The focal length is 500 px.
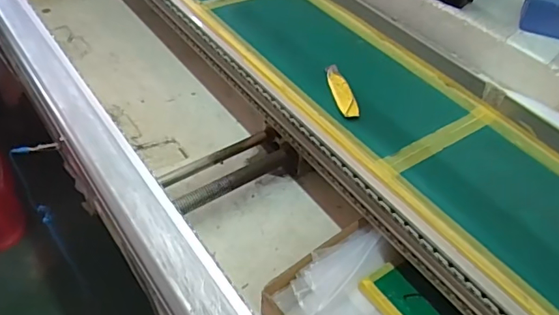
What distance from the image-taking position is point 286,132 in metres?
0.60

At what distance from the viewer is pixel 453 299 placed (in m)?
0.47

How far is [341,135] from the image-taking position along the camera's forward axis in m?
0.54

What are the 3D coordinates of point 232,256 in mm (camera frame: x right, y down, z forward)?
(-51, 110, 561)

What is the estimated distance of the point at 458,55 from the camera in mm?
668

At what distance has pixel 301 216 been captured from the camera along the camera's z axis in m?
0.60

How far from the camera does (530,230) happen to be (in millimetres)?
464

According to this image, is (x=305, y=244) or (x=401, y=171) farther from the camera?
(x=305, y=244)

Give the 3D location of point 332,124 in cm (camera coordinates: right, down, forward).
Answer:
(6.0, -3.6, 55.1)

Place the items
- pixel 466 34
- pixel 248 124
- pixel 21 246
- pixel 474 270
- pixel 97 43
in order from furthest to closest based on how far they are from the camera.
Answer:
pixel 21 246 → pixel 97 43 → pixel 248 124 → pixel 466 34 → pixel 474 270

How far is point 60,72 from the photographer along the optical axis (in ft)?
1.92

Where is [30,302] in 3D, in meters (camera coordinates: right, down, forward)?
(-0.542, 0.317, 1.130)

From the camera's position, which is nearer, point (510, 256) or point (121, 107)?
point (510, 256)

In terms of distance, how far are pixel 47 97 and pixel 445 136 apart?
1.465ft

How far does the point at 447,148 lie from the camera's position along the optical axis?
0.53 metres

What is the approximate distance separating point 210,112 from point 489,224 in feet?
1.36

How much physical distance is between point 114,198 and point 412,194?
285 mm

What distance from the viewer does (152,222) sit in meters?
0.45

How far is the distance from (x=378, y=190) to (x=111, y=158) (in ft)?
0.89

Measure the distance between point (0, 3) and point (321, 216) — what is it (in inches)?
19.67

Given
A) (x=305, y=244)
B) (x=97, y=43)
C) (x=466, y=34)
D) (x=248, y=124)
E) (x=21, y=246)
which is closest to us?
(x=305, y=244)

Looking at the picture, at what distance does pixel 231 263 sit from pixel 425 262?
209 millimetres
